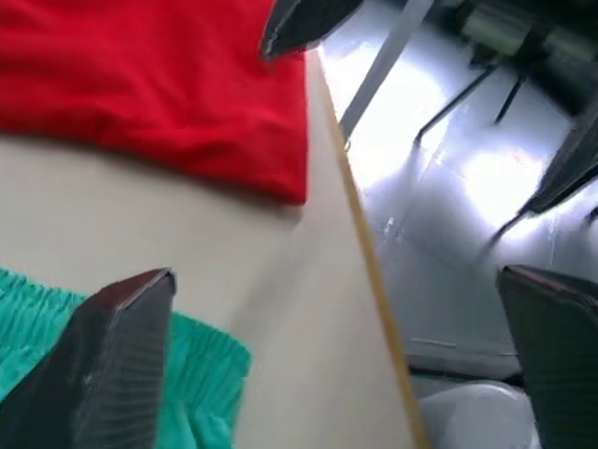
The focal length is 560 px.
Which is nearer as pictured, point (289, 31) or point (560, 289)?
point (560, 289)

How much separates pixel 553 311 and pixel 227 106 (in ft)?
0.70

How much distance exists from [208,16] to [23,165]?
158 mm

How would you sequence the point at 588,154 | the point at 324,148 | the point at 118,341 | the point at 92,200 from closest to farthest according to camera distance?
the point at 118,341
the point at 588,154
the point at 92,200
the point at 324,148

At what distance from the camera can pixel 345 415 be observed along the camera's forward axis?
192mm

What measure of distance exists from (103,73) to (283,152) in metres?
0.09

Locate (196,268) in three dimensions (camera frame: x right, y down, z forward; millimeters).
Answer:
(-39, 17, 210)

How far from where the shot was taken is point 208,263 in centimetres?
21.4

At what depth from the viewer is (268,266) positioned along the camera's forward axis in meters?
0.23

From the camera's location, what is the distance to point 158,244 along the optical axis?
0.691 ft

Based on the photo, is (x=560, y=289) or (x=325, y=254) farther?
(x=325, y=254)

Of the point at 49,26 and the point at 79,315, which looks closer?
the point at 79,315

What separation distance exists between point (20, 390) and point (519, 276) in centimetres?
7.9

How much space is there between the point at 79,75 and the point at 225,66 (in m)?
0.08

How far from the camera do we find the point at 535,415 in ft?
0.29

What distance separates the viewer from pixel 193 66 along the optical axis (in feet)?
0.94

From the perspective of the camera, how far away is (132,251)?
0.20 m

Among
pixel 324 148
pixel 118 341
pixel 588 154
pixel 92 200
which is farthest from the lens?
pixel 324 148

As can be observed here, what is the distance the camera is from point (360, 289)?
0.776ft

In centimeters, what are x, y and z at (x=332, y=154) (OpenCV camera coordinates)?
(1.8, -3.7, 29.5)

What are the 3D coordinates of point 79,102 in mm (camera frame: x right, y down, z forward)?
(-93, -52, 232)

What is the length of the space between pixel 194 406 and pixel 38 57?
6.50 inches

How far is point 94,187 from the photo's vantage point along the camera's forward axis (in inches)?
8.56
